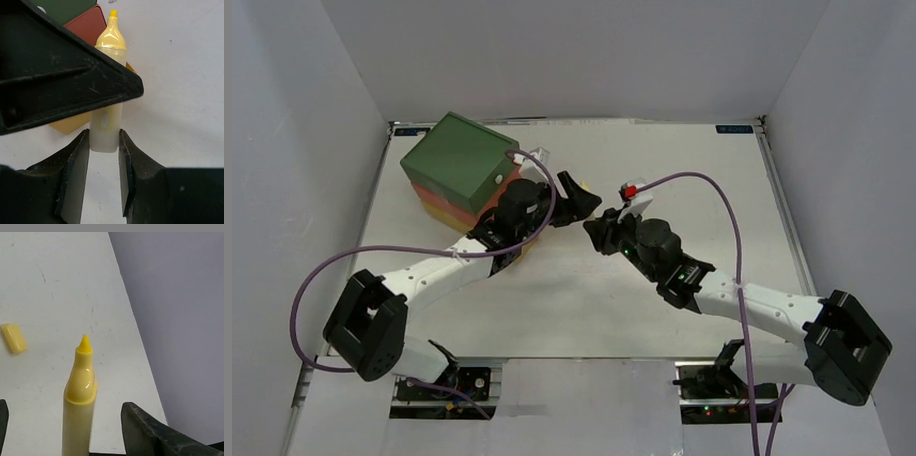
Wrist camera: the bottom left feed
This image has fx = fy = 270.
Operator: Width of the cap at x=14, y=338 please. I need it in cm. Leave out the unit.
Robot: 2.4
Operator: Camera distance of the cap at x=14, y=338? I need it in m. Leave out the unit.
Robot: 0.361
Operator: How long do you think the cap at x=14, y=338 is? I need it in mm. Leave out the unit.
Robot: 42
